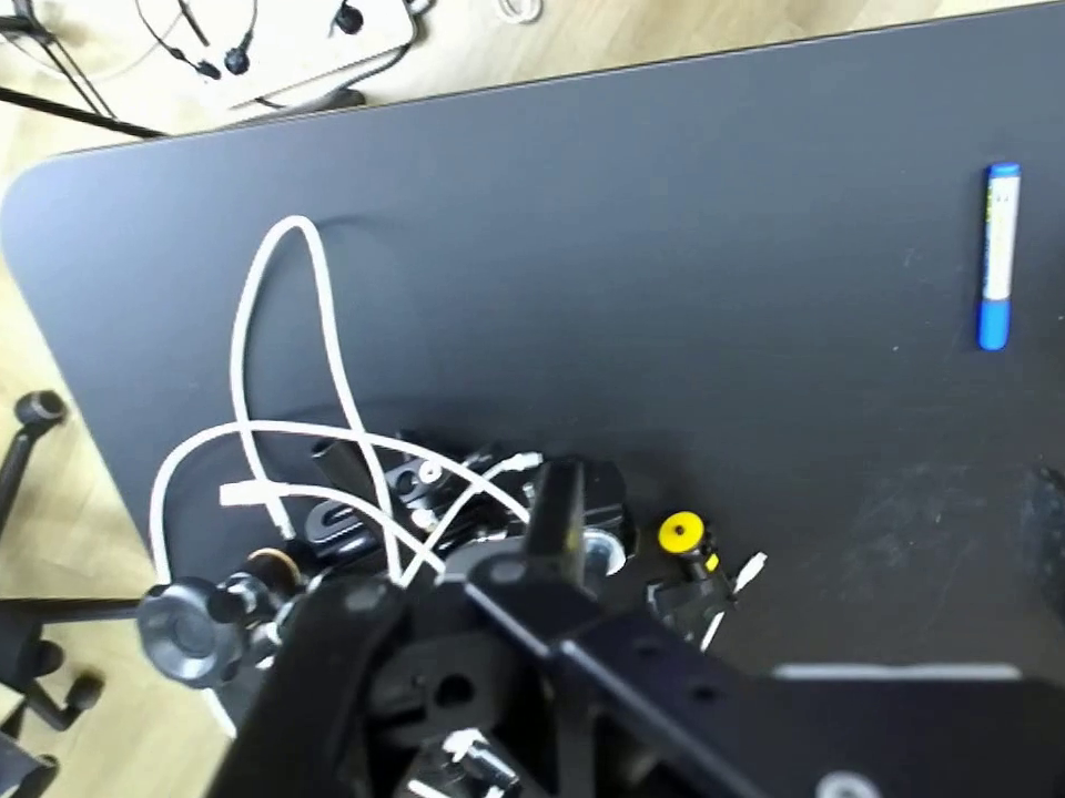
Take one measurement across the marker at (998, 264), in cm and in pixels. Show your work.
Real span ≈ 13.3 cm
Opposite edges: (993, 351), (1004, 162)
Span in the image = sqrt((1004 - 993)^2 + (351 - 162)^2) = 189 px
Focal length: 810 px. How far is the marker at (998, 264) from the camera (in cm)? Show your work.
Depth = focal length * real span / span in the image = 810 * 13.3 / 189 = 57.0 cm
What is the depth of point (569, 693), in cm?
9.5
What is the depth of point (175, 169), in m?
0.534
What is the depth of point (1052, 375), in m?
0.612
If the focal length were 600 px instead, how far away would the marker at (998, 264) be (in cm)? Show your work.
Depth = focal length * real span / span in the image = 600 * 13.3 / 189 = 42.2 cm
